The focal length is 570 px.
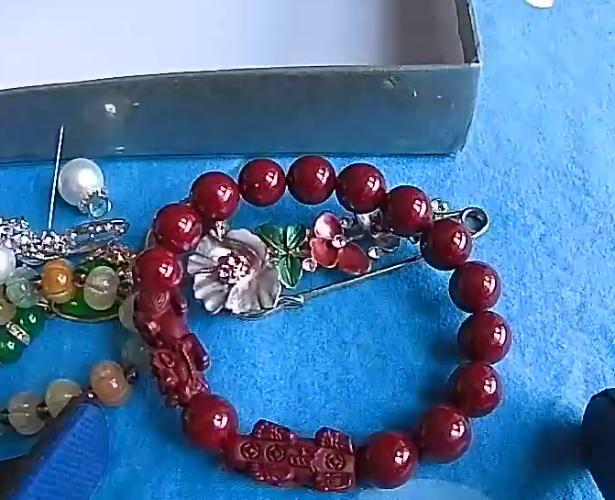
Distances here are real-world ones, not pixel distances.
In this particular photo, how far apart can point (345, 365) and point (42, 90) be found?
0.107 meters

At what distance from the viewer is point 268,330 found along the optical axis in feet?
0.417

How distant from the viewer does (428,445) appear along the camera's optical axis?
0.103 metres

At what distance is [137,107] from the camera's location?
5.65 inches

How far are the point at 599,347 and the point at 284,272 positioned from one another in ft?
0.247

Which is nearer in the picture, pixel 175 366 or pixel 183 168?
pixel 175 366

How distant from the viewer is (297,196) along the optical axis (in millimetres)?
133

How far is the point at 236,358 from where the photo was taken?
12.4 centimetres

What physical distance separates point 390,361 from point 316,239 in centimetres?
3.2

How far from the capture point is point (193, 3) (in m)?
0.211

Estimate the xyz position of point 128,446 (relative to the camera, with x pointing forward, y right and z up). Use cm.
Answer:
(11.3, -3.9, -4.2)

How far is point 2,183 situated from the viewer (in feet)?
0.533

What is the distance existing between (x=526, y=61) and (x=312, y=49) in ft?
0.248

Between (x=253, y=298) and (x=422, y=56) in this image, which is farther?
(x=422, y=56)

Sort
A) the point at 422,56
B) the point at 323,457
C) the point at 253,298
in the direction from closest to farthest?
the point at 323,457 → the point at 253,298 → the point at 422,56

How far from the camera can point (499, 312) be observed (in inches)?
4.93

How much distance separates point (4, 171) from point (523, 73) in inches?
6.96

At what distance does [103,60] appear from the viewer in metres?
0.192

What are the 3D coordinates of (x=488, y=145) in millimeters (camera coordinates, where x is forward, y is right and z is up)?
(157, 53, 31)

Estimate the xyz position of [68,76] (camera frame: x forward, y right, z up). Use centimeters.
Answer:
(18.8, -8.8, 6.3)

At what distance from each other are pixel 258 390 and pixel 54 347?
5.2 cm

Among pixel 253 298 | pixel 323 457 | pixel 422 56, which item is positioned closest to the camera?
pixel 323 457

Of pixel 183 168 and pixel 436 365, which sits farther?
pixel 183 168
